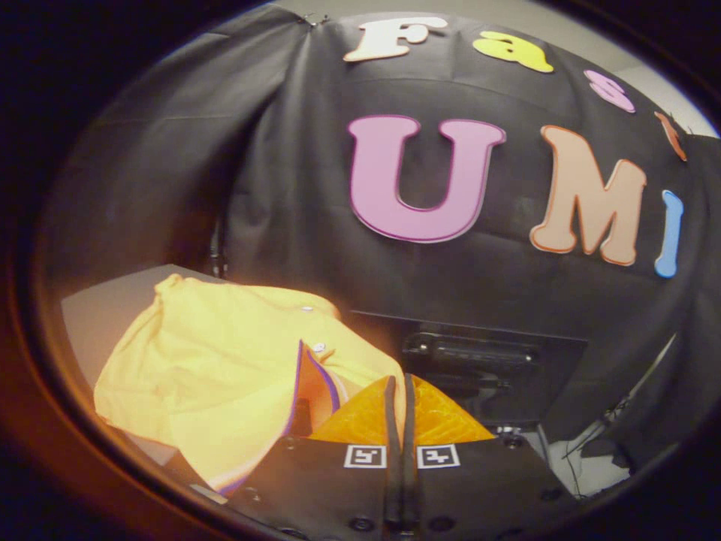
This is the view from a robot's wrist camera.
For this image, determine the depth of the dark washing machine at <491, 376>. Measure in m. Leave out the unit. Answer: 0.271
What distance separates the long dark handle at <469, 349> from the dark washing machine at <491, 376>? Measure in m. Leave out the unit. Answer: 0.067
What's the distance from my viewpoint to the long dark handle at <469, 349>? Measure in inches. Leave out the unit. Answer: 10.6
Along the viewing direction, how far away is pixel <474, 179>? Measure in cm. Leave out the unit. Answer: 38.3
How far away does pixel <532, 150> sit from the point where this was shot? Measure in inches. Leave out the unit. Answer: 12.7
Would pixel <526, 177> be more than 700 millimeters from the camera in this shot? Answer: no
